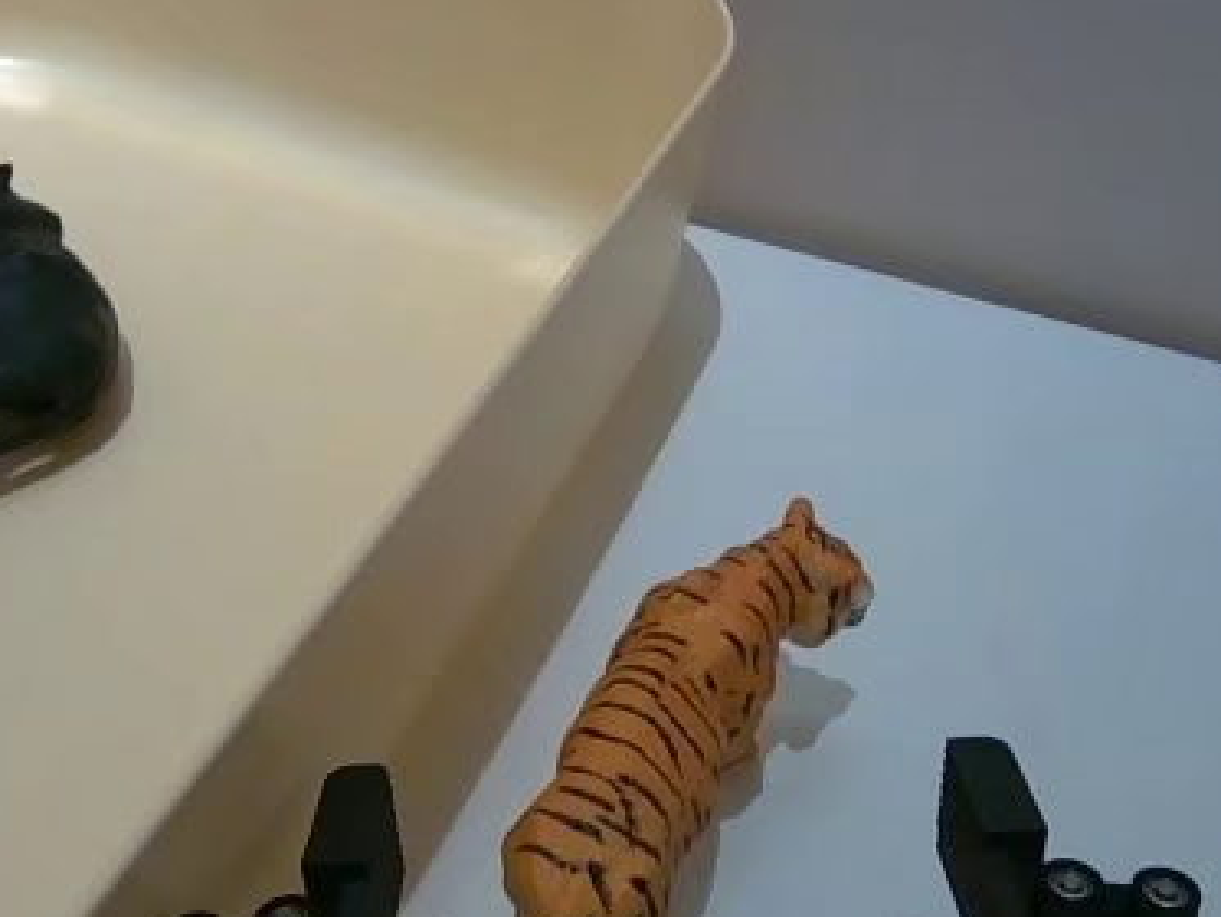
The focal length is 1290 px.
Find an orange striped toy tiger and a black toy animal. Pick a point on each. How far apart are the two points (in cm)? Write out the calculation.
Orange striped toy tiger: at (675, 712), depth ≈ 18.1 cm
Black toy animal: at (34, 371), depth ≈ 25.4 cm
Difference across the image ≈ 13.7 cm
Depth difference = 25.4 − 18.1 = 7.3 cm
Distance = √(difference across the image² + depth difference²) = √(13.7² + 7.3²) = 15.5 cm
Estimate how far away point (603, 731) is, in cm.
17.7
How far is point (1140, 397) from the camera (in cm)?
32.6
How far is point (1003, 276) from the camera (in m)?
0.345
